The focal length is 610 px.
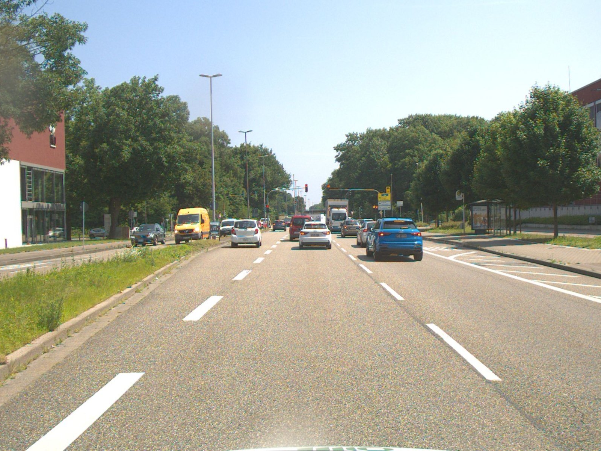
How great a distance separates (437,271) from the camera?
57.8 ft

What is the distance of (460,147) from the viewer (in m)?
47.8

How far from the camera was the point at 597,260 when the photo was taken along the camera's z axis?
19.4m

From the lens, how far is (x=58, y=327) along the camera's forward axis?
26.2 ft

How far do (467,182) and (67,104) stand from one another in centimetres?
3068

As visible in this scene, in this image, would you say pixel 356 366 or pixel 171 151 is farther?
pixel 171 151

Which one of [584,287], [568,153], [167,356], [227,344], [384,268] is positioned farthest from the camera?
[568,153]

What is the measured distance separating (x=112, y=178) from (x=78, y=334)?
55066 millimetres

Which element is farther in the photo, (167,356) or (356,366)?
(167,356)

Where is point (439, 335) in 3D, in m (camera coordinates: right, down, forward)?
(1.84, 1.39, 8.02)

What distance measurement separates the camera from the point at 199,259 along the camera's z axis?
23647mm

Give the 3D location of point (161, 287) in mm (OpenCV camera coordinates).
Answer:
(-3184, 1352, 13975)

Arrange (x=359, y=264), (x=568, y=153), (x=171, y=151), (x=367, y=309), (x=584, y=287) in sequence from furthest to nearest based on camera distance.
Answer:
(x=171, y=151), (x=568, y=153), (x=359, y=264), (x=584, y=287), (x=367, y=309)

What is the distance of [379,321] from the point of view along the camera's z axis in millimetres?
9199

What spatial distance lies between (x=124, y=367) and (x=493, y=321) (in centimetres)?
556

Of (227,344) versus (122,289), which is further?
(122,289)

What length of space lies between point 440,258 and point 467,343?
16.7 metres

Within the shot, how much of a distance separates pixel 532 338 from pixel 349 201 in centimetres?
6705

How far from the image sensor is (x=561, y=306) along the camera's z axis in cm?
1069

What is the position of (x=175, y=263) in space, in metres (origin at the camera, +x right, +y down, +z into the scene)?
(-4.21, 1.22, 20.59)

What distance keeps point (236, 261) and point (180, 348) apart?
1540 centimetres

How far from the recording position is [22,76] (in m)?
27.7

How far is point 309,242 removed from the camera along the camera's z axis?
31.7 meters
